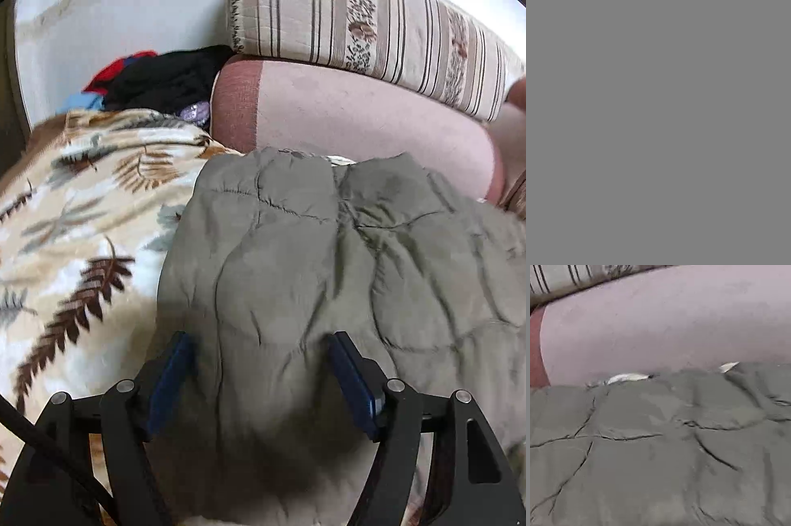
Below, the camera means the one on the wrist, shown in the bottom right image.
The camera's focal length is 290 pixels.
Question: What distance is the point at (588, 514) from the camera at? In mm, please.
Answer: 191 millimetres

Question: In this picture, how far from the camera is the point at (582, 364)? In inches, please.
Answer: 23.4 inches

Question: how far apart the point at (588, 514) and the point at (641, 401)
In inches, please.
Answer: 5.0 inches

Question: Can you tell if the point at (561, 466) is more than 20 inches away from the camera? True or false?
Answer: False

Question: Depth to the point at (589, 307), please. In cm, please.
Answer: 58.4 centimetres

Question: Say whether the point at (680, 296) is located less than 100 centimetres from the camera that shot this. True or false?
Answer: True

